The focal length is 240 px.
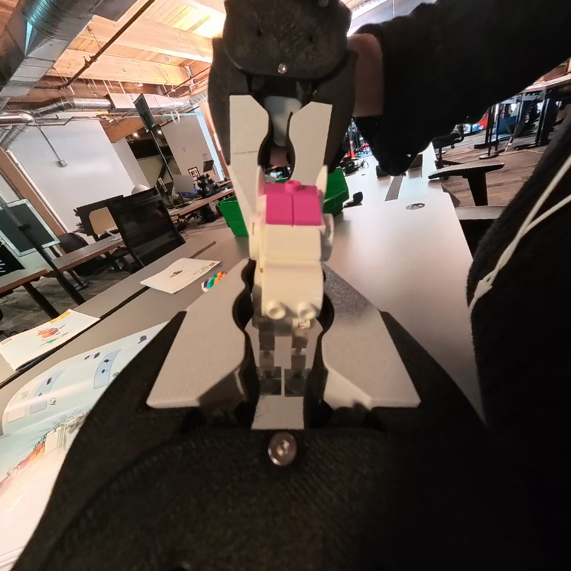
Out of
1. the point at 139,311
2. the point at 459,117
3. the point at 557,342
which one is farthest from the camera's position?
the point at 139,311

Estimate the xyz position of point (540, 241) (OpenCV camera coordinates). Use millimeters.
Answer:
(121, -21, 114)

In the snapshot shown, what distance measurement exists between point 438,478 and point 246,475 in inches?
1.46

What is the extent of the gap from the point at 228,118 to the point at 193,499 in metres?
0.179

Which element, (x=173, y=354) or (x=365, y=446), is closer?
(x=365, y=446)

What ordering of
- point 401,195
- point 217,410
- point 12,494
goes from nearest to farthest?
1. point 217,410
2. point 12,494
3. point 401,195

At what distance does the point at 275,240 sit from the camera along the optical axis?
7.0 cm

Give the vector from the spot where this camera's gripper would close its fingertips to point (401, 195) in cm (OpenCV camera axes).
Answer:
(46.3, -34.5, 80.7)

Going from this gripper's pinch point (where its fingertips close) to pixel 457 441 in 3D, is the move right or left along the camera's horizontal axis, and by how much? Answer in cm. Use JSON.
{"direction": "right", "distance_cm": 3.9}

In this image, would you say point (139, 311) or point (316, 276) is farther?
point (139, 311)

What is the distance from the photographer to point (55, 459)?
20.0 cm

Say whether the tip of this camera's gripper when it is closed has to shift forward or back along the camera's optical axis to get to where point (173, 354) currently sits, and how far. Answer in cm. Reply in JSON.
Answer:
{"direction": "back", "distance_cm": 7.7}

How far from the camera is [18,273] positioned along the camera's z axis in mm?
1918

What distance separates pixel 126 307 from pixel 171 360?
0.488 metres

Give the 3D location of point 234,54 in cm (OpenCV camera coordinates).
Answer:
(-3.0, -13.6, 14.1)

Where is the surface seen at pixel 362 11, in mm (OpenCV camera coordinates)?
(1350, -4799, 4190)

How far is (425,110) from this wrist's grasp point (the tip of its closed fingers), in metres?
0.216

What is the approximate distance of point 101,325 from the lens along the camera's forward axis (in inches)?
16.95

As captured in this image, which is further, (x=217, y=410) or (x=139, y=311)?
(x=139, y=311)

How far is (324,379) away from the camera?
7.2 centimetres

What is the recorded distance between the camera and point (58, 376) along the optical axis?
0.290 metres

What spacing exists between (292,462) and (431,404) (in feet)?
0.127

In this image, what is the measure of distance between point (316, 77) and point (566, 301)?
6.70 inches

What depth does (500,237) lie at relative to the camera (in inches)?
5.85

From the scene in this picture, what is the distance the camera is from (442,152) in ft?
15.873

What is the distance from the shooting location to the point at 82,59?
12.930ft

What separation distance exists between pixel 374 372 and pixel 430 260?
12.04 inches
